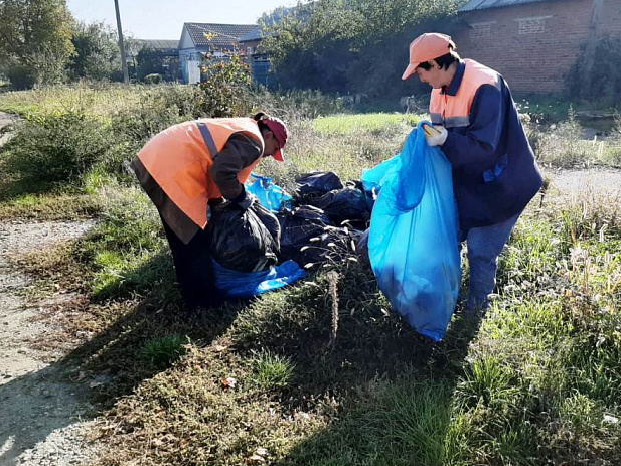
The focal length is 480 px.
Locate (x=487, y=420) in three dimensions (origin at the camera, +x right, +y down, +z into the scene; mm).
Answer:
(840, 887, 2256)

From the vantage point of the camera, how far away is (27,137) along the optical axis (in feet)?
24.4

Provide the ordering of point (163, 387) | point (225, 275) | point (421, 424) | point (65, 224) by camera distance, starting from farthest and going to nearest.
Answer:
point (65, 224) > point (225, 275) > point (163, 387) > point (421, 424)

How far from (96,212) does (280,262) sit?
312cm

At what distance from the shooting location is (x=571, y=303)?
9.00ft

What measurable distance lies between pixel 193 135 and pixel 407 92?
1758 centimetres

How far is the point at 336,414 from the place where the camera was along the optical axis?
96.3 inches

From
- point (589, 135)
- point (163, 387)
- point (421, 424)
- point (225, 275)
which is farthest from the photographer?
point (589, 135)

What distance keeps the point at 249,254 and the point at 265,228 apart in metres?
0.28

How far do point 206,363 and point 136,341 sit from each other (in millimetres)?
619

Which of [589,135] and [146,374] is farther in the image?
[589,135]

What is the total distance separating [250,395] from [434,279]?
3.92 feet

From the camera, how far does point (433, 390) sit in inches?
96.7

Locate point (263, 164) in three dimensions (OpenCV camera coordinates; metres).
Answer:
(-0.58, -0.85, 5.98)

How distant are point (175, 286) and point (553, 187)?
13.1 feet

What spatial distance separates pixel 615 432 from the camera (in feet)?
6.71

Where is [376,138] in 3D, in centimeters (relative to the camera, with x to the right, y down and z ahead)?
(123, -175, 886)

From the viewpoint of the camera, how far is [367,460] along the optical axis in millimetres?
2123

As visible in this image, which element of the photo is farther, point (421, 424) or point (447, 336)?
point (447, 336)

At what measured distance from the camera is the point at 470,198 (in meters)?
2.78

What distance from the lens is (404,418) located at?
2306mm

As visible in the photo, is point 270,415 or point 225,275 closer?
point 270,415

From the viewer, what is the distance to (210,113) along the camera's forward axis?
835cm
